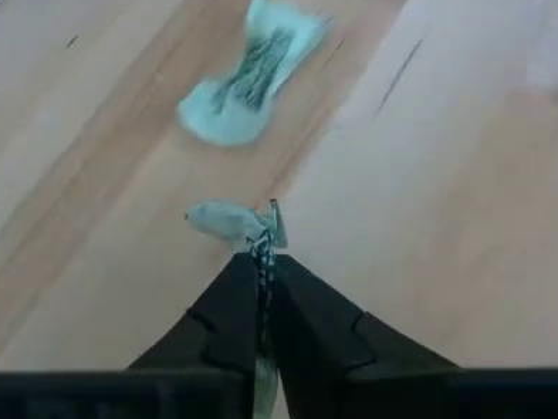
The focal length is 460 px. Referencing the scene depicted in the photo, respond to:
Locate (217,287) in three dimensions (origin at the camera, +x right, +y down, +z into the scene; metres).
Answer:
(-0.012, 0.014, 0.086)

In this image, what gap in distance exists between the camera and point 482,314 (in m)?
0.13

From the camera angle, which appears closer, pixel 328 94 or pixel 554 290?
pixel 554 290

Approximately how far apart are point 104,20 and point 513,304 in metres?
0.16

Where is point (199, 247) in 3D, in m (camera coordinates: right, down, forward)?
(-0.023, 0.011, 0.132)

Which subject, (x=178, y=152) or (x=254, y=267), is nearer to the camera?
(x=254, y=267)

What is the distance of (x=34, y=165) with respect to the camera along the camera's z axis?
140 millimetres

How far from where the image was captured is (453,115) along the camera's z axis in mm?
152

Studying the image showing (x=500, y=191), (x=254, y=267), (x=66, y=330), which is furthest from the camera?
(x=500, y=191)

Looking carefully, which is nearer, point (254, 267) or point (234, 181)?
point (254, 267)

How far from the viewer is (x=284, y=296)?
8.7 cm

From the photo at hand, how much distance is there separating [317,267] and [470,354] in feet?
0.14

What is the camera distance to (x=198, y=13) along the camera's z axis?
0.17 metres

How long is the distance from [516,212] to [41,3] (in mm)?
178

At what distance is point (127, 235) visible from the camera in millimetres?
132

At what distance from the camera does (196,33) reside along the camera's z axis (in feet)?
0.53

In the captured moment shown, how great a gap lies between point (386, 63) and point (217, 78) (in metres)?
0.06

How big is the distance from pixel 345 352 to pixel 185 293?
0.235 ft

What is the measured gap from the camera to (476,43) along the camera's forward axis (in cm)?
16.4

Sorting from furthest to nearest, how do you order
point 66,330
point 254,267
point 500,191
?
point 500,191, point 66,330, point 254,267

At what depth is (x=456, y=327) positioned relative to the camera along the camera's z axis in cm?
12.7

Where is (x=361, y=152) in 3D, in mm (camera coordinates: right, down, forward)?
(25, -18, 146)

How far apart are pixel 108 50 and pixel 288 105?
68mm
